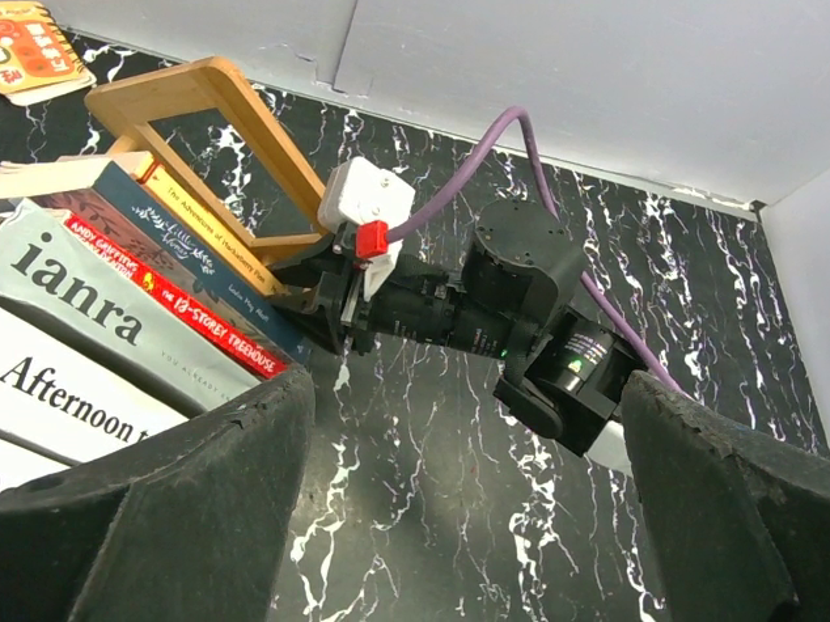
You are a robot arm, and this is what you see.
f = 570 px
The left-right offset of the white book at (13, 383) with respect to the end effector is 0.192 meters to the left.
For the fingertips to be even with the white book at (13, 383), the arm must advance 0.045 meters.
